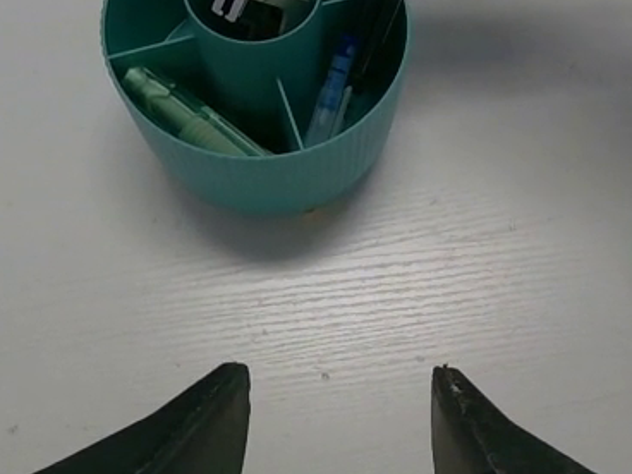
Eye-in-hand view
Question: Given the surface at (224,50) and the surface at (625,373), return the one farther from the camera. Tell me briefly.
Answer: The surface at (625,373) is farther.

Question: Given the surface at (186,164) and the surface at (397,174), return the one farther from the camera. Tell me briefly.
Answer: The surface at (397,174) is farther.

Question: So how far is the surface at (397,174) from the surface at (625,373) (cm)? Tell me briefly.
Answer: roughly 17.8 centimetres

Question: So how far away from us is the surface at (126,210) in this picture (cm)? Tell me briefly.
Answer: It's roughly 40.8 centimetres from the lens.

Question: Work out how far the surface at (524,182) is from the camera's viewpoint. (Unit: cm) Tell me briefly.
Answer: 41.1 centimetres or so.

